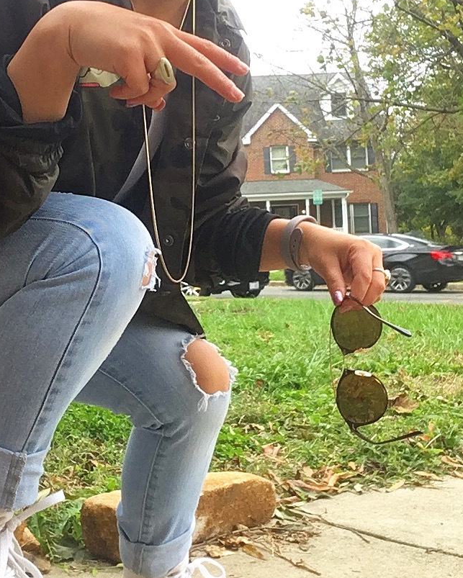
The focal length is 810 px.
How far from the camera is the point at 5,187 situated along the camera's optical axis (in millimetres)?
1066

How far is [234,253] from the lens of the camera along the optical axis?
5.36 feet

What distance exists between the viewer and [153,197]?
4.84 feet

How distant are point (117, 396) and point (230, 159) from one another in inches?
21.5

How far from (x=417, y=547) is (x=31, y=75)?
5.13 feet

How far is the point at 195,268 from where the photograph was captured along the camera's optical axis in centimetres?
168

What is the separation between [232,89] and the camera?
1044 millimetres

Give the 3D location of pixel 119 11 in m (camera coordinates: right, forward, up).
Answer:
(-0.14, 1.02, 0.36)

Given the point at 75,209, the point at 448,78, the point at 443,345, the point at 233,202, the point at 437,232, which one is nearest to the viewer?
the point at 75,209

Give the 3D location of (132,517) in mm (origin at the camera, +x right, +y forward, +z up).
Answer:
(-180, 1485, -418)

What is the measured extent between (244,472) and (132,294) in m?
1.44

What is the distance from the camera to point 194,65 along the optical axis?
3.36 ft

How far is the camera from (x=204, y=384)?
1.44 metres

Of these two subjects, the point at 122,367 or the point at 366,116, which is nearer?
the point at 122,367

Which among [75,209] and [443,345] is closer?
[75,209]

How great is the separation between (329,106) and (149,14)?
44.0 ft

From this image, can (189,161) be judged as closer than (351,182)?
Yes

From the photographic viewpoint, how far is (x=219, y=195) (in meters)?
1.67

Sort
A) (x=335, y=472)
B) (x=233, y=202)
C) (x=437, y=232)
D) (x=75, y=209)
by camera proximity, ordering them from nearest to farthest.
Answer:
(x=75, y=209) → (x=233, y=202) → (x=335, y=472) → (x=437, y=232)

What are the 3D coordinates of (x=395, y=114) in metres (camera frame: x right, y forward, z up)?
(2.57, 12.74, 2.73)

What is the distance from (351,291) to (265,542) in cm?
91

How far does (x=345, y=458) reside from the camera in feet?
9.55

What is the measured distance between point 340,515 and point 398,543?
282 millimetres
